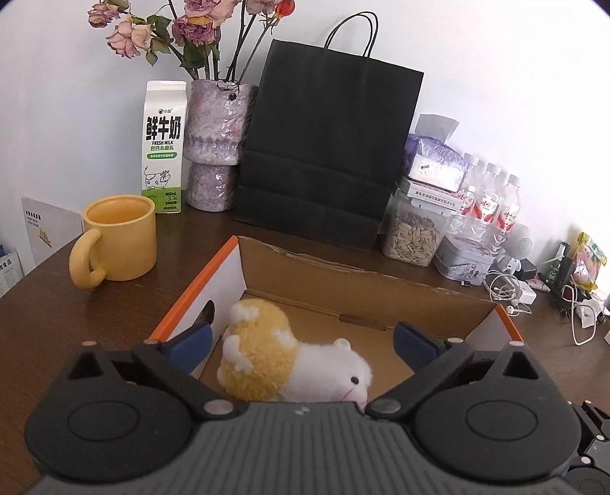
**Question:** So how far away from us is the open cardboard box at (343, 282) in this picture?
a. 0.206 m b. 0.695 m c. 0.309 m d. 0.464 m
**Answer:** c

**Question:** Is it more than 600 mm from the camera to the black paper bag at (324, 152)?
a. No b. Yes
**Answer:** a

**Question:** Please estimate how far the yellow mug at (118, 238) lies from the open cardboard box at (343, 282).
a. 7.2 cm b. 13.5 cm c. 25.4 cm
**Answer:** c

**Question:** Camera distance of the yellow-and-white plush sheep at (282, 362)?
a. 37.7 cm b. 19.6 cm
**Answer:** b

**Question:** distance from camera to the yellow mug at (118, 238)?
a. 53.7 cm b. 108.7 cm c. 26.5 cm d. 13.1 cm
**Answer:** c

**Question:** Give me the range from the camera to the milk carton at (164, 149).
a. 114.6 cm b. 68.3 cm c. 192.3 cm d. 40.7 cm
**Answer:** d

